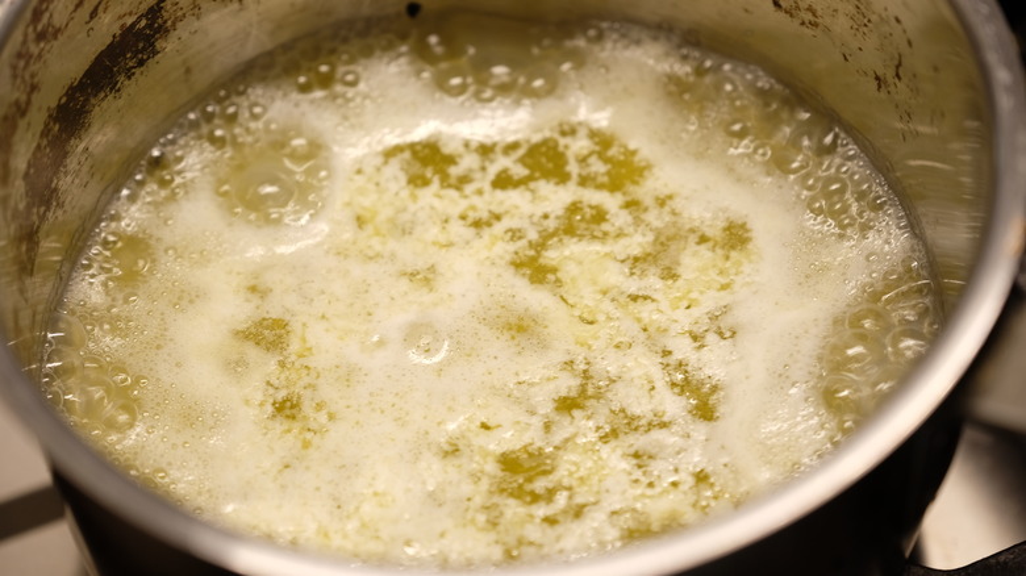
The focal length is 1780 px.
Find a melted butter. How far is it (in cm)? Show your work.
Location: (491, 297)
Edge pixels: (50, 330), (925, 258)
Size in the image = √((925 - 50)² + (330 - 258)²) = 878 px
Physical size ≈ 15.5 cm
Depth = focal length × physical size / size in the image = 1780 × 15.5 / 878 = 31.4 cm
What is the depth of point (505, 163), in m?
0.334
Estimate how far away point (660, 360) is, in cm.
30.6
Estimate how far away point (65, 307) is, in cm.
31.7
